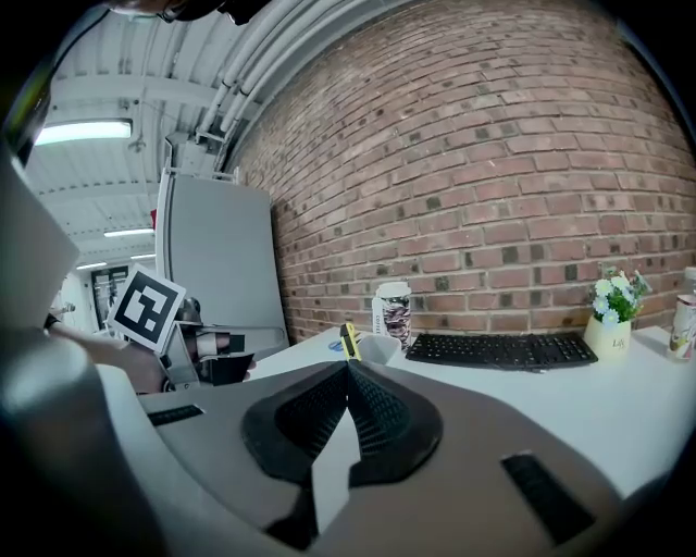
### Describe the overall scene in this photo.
A gripper with dark, textured fingers reaches towards a white table holding a black keyboard, a patterned cup and a small vase of flowers. A brick wall rises behind the table, and a tall grey cabinet-like panel stands to the left. A black-and-white square marker is also visible on the left, under a ceiling with pipes and bright lights.

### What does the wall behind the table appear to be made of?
The wall appears to be made of bricks.

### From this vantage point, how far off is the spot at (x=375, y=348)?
34.3 cm

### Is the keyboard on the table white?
No, it's black.

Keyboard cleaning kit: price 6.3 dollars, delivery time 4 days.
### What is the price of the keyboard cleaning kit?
The keyboard cleaning kit costs 6.3 dollars.

